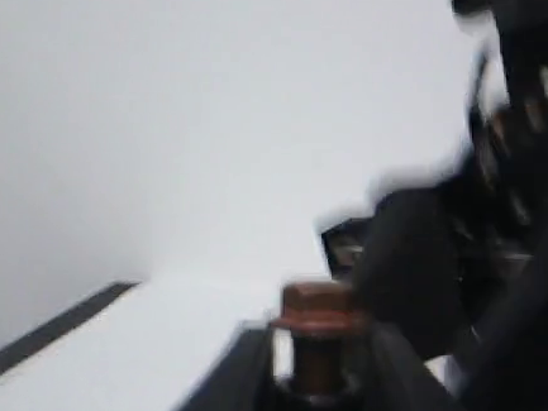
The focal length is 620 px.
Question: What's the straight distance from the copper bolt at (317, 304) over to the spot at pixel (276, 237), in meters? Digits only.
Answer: 0.685

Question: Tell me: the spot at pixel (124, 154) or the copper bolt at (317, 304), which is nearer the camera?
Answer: copper bolt at (317, 304)

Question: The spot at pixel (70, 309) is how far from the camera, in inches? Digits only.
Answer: 32.8

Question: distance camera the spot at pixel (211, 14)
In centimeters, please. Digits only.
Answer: 72.5

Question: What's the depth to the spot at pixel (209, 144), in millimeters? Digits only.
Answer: 785

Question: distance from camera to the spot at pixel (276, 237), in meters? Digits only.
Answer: 0.794

